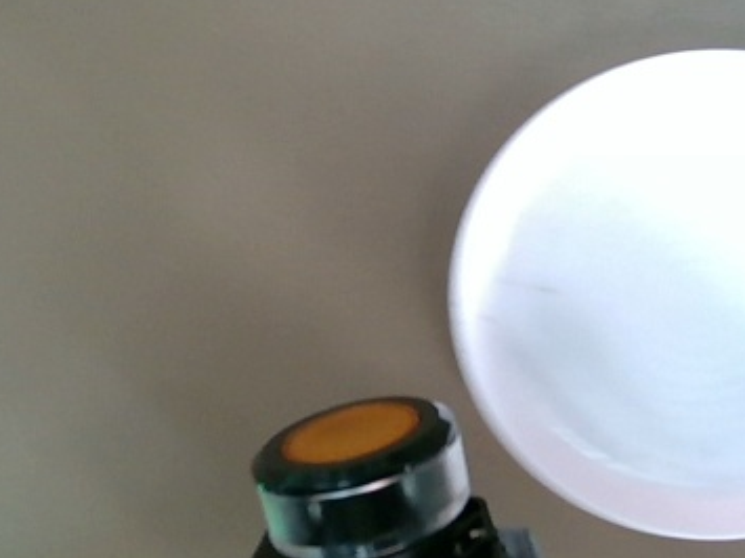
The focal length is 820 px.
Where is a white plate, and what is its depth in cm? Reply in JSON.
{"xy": [718, 267], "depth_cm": 30.7}
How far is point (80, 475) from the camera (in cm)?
40.5
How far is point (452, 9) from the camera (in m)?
0.313
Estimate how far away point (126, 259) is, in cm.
37.2
